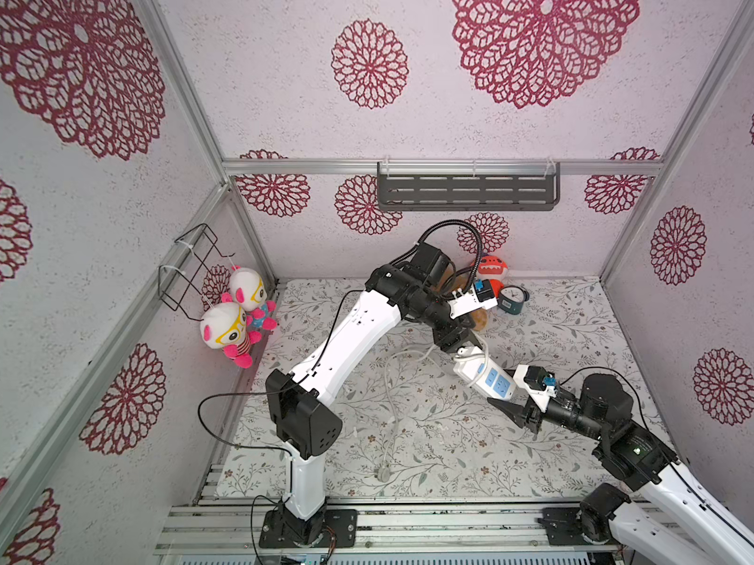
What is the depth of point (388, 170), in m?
0.94
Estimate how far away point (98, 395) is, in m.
0.57
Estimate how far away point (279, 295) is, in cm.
122.9
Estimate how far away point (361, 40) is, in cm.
74.9
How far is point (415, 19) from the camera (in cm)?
72.1
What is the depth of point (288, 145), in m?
0.92
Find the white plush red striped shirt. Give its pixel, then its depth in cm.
(223, 326), 86.2 cm
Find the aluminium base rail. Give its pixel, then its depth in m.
(212, 526), 0.778 m
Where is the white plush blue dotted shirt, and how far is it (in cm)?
(248, 289), 94.9 cm
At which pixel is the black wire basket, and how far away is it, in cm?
(179, 278), 76.4 cm
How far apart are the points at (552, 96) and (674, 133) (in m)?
0.34
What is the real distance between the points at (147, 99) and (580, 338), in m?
1.22
